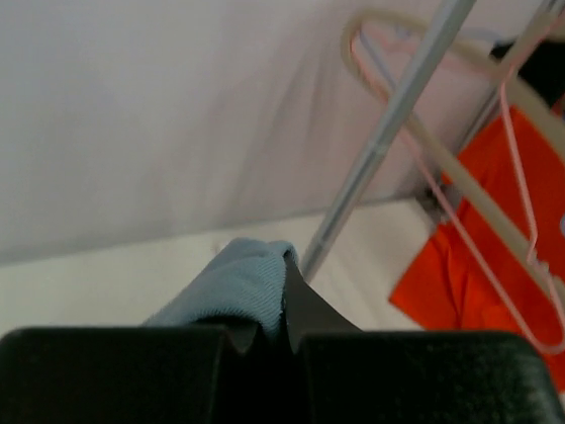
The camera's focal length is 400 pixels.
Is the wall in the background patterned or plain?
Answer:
plain
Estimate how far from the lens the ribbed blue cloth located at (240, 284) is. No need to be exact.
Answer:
Roughly 10 centimeters from the viewpoint.
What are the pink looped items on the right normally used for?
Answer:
hanging clothes
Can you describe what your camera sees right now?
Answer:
Your dark gripper is at the bottom with a light blue cloth at its fingers, in front of a pale wall and surface, with a slanted metal pole, pink hangers and bright red fabric on the right.
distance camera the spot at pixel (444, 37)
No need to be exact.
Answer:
Estimated at 27 centimeters.
